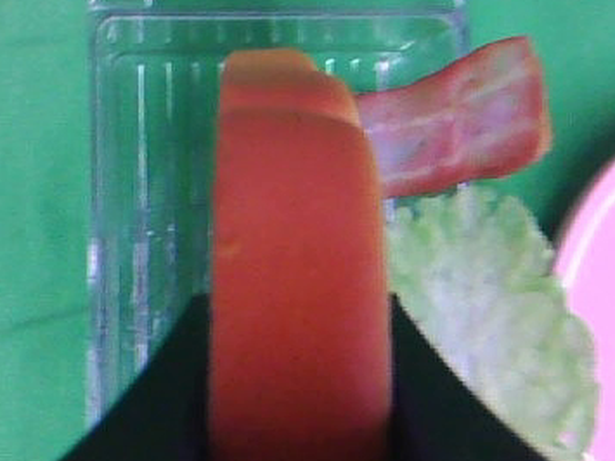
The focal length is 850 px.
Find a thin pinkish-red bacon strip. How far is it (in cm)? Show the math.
Position in the image: (472, 120)
Edges: (443, 68), (476, 178)
Span in pixels = √((476 - 443)² + (178 - 68)²) = 115 px
Actual span ≈ 4.2 cm
Depth = focal length · actual span / span in pixels = 850 · 4.2 / 115 = 31.0 cm
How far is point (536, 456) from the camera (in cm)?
7.8
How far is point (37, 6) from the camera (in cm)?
32.7
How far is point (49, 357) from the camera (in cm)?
31.9
